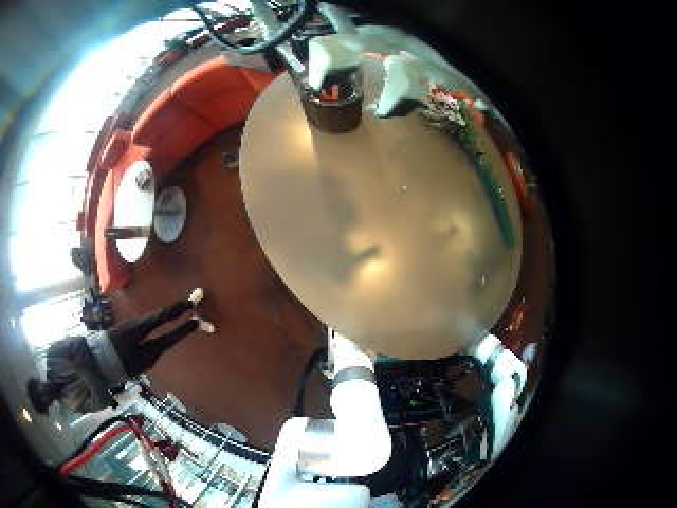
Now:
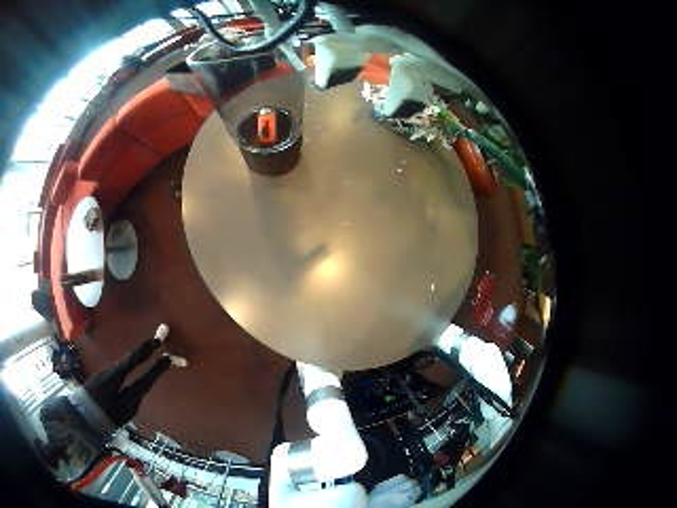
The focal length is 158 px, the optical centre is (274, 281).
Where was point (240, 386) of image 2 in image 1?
[260, 362]
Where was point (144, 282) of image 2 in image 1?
[187, 247]
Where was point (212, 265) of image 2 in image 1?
[263, 212]
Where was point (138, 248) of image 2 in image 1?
[186, 214]
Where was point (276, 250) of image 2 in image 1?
[331, 203]
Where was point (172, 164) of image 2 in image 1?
[224, 138]
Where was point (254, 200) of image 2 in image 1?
[314, 152]
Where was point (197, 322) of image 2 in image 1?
[232, 292]
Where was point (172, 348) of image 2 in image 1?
[203, 313]
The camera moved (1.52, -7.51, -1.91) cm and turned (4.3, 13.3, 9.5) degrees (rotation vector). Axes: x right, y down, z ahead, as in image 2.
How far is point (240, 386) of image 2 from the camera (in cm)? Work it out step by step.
Match in image 1: (260, 362)
Lens distortion: too large to triangulate
Estimated depth: about 132.2 cm
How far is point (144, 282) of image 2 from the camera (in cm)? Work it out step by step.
Match in image 1: (187, 247)
Lens distortion: too large to triangulate
Estimated depth: about 119.4 cm
